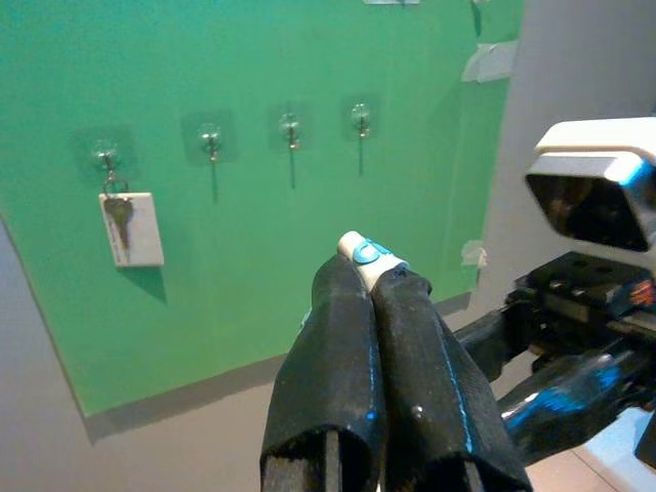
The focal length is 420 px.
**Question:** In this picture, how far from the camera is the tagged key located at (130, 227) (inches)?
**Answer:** 16 in

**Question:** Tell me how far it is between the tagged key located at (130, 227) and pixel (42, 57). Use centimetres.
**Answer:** 16 cm

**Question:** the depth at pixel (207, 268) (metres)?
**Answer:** 0.49 m

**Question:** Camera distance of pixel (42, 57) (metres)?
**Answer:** 0.35 m

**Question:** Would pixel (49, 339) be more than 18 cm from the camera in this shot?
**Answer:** Yes

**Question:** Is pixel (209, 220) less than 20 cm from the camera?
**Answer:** No

